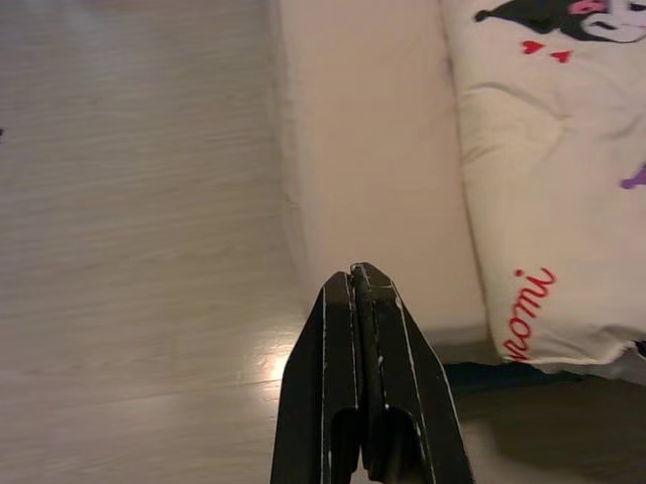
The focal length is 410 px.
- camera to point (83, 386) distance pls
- 84.6 cm
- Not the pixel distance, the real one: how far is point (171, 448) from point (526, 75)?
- 87.8 cm
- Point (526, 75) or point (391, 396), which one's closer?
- Point (391, 396)
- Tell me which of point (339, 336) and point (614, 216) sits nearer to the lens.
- Point (339, 336)
